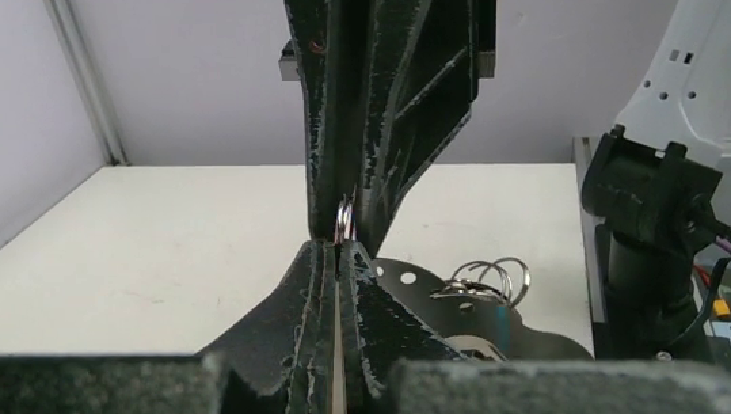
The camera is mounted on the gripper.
Estimate the distance that separates the point at (556, 166) and the point at (0, 168). (in mm) A rough figure will do.
Answer: approx. 720 millimetres
Camera-to-point at (35, 63) range? (in mm) A rough figure will do.
Answer: approx. 811 millimetres
What's the range from the camera to the point at (544, 292)? (in mm) A rough figure will do.
Answer: approx. 533 millimetres
Not the pixel distance, the real one: how far is the point at (528, 136) from the point at (35, 63)? (in mm) A rough figure will do.
Answer: approx. 696 millimetres
